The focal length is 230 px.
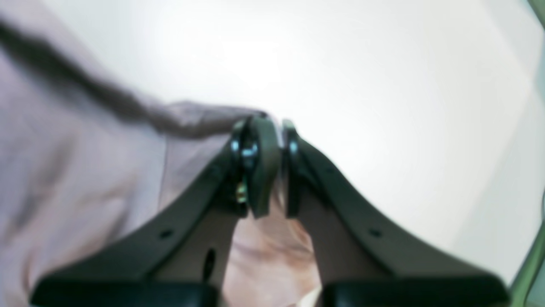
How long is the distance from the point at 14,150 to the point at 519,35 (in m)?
0.531

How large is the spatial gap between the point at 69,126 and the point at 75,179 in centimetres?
3.9

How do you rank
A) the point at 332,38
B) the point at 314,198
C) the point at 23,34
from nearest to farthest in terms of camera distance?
the point at 314,198 < the point at 23,34 < the point at 332,38

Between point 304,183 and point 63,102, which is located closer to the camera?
point 304,183

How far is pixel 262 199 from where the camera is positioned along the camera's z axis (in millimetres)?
99

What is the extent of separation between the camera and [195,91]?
192 mm

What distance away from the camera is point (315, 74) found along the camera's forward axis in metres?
0.219

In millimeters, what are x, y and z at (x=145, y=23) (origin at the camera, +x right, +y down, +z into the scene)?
(-102, -104, 185)

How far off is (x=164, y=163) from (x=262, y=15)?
154 mm

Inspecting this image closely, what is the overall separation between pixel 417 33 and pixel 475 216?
21.3 centimetres

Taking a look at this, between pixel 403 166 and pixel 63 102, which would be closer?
pixel 63 102

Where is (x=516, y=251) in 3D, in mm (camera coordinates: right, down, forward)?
(292, 117, 274)

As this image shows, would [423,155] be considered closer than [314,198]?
No

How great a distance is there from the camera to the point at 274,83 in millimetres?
209

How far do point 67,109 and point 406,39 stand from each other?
1.033ft

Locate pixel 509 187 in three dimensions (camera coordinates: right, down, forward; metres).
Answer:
(0.281, 0.041, 0.275)

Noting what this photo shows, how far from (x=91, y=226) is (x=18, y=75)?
120 millimetres

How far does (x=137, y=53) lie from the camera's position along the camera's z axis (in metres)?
0.183

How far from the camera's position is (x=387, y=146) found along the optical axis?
23.6 cm

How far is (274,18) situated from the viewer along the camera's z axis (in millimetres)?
211

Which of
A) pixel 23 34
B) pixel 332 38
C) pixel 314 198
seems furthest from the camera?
pixel 332 38

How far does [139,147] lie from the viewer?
0.181 metres

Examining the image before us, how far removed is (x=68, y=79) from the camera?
17.0cm
